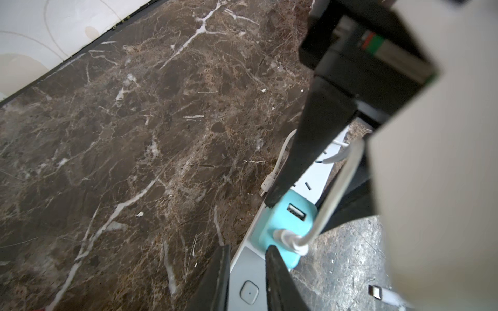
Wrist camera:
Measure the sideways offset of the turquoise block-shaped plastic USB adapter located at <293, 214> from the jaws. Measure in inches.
1.2 in right

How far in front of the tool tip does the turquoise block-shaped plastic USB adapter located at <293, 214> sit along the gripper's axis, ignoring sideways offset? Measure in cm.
Approx. 2.1 cm

